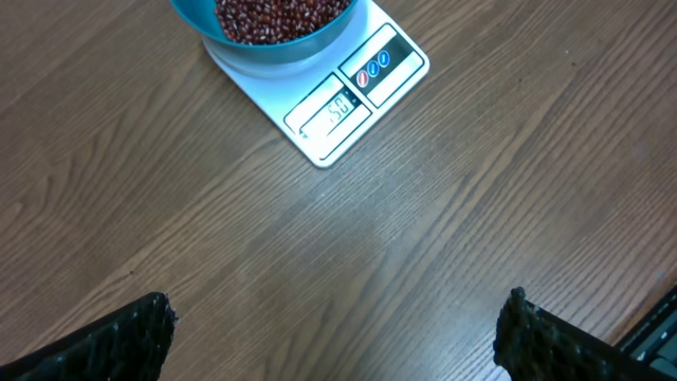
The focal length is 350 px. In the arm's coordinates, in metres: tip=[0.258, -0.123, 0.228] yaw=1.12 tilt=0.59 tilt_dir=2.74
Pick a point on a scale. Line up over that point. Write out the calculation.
Scale: at (325, 94)
Where the gripper would land: (346, 260)
Offset right in the image ≈ -0.021 m
Offset up in the image ≈ 0.156 m
Image right, in the arm's axes = (cos(yaw), sin(yaw)) = (cos(1.12), sin(1.12)) = (0.436, 0.900)
Image up, in the arm's axes = (-sin(yaw), cos(yaw)) = (-0.900, 0.436)
Move = offset right × image right + offset up × image up = -0.021 × (0.436, 0.900) + 0.156 × (-0.900, 0.436) = (-0.150, 0.049) m
Goal = tip + move = (0.258, -0.123) + (-0.150, 0.049) = (0.108, -0.074) m
Length of the move = √((-0.150)² + 0.049²) = 0.158 m
Already lined up (within 0.02 m)? 0.158 ≥ 0.02, so no
